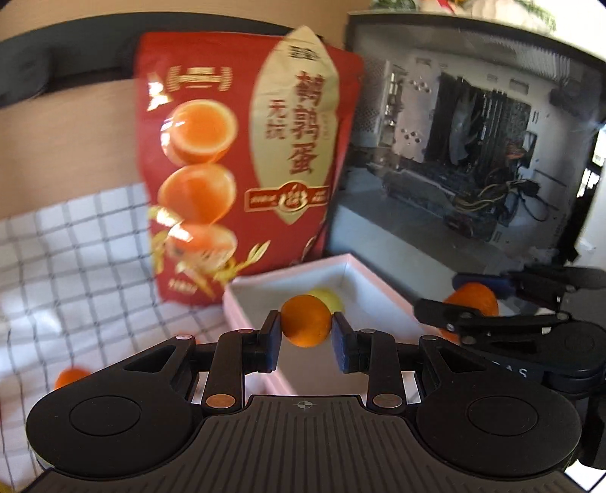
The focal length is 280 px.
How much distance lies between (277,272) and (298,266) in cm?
3.2

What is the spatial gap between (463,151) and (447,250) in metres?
0.14

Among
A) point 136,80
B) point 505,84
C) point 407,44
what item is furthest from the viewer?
point 407,44

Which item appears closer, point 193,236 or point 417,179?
point 193,236

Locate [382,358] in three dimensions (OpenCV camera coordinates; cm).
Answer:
(2.5, 3.4, 8.2)

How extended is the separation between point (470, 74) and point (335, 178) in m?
0.30

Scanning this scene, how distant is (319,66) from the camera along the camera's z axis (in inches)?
11.27

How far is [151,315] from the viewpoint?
34.7 cm

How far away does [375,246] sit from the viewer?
406 mm

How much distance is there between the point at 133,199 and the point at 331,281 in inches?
12.20

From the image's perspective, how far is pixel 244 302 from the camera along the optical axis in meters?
0.35

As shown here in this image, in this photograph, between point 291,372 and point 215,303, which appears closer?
point 291,372

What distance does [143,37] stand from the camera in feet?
0.66

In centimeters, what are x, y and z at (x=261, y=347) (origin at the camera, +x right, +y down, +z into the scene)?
(-1.5, 3.6, 10.1)

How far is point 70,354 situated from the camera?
0.26m

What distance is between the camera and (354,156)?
0.45 meters

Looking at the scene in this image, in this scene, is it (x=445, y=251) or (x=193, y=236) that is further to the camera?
(x=445, y=251)

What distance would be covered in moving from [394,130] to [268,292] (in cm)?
26.8

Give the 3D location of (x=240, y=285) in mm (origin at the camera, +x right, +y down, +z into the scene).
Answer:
(-76, 42, 336)

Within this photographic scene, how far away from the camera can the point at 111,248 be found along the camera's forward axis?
333 mm

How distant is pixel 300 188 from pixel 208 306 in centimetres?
20.5

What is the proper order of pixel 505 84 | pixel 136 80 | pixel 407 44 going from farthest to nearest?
pixel 407 44 > pixel 505 84 > pixel 136 80

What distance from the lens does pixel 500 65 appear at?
294mm
